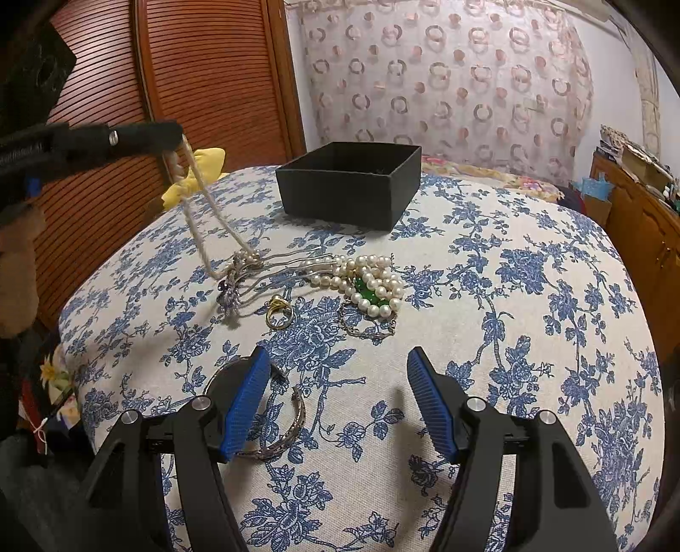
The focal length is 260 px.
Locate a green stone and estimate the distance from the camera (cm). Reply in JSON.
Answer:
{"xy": [366, 285], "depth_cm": 18.3}

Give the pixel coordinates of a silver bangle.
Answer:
[292,431]

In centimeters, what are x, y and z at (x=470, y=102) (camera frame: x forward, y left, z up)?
(137.9, -96.3, 134.6)

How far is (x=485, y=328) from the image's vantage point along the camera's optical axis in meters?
0.151

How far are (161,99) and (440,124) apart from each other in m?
1.833

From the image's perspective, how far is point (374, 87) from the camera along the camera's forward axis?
1614 mm

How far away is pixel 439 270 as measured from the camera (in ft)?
0.645

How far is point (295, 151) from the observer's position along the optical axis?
4.544 feet

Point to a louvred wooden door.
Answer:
[204,77]

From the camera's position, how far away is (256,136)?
3.495ft

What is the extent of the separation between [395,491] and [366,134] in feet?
7.607

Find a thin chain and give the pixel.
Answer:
(370, 329)

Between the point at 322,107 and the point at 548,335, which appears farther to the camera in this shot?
the point at 322,107

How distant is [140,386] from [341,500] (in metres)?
0.158

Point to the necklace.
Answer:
[210,199]

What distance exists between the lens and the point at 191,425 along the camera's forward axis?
6.1 centimetres

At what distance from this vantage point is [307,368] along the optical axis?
148 mm

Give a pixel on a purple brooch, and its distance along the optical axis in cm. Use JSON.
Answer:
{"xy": [230, 293], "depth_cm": 18.9}

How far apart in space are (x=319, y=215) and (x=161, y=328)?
192 mm

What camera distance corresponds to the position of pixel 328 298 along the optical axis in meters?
0.189

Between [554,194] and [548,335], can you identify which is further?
[554,194]

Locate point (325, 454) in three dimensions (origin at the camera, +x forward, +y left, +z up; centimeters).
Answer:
(10.9, 0.6, -8.2)

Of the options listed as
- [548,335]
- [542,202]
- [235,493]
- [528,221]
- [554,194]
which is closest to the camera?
[235,493]
